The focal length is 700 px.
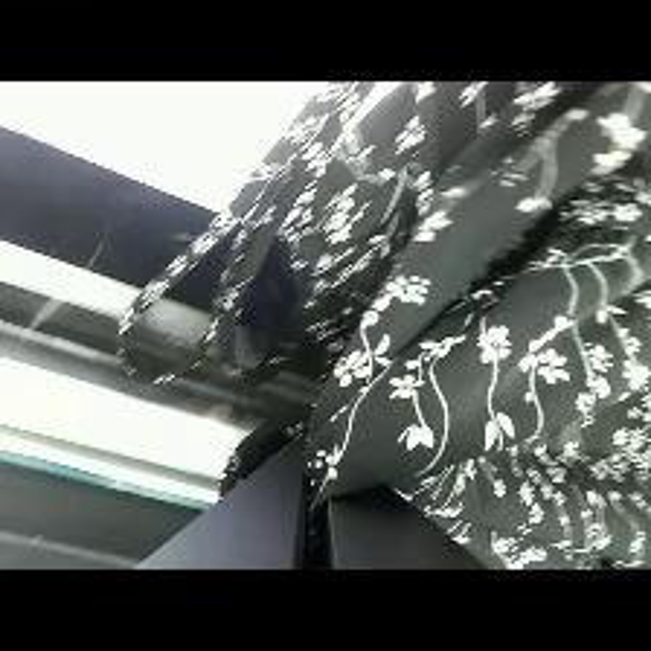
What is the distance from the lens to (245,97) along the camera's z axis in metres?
0.217
